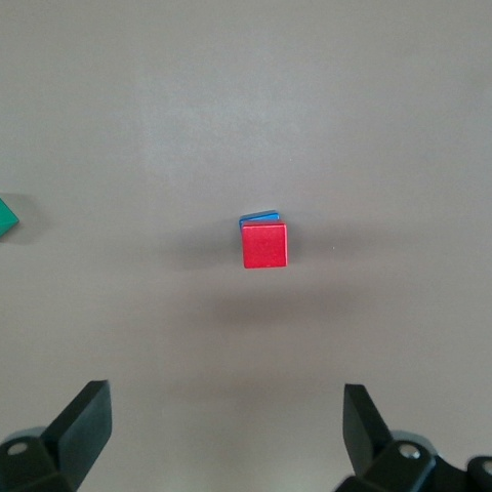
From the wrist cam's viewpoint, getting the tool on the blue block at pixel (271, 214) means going up.
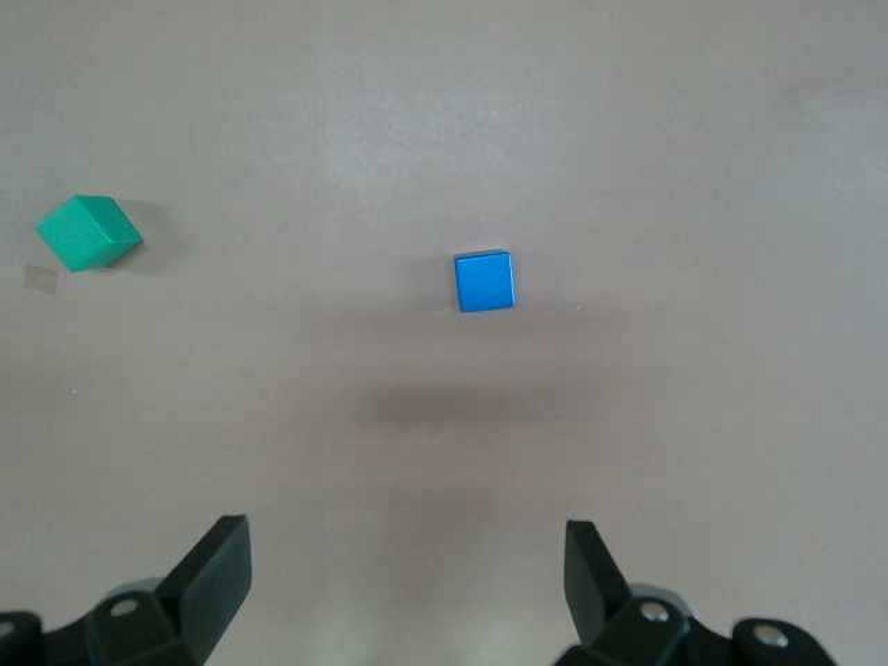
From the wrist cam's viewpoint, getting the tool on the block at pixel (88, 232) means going up.
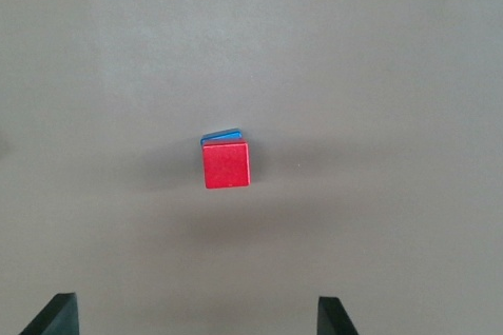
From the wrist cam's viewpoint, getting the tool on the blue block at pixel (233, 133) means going up.
